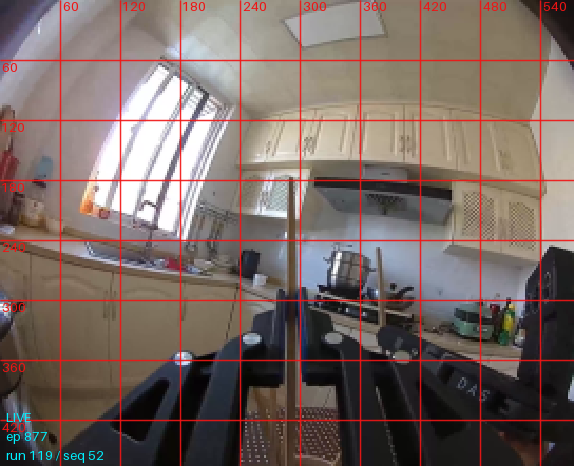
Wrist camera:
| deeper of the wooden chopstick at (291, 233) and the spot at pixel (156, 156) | the spot at pixel (156, 156) |
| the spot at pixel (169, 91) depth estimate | 4.4 feet |
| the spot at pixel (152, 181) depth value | 4.8 feet |
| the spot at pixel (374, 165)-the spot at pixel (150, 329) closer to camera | the spot at pixel (150, 329) |
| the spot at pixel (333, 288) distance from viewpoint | 4.5 feet |
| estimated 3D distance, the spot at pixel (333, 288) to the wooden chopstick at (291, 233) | 4.2 feet |
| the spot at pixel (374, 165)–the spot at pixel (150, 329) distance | 5.5 feet |
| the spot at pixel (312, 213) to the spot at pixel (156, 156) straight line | 4.5 feet |
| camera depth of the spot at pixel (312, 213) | 6.0 feet |
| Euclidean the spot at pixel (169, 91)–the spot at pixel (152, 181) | 2.6 feet |
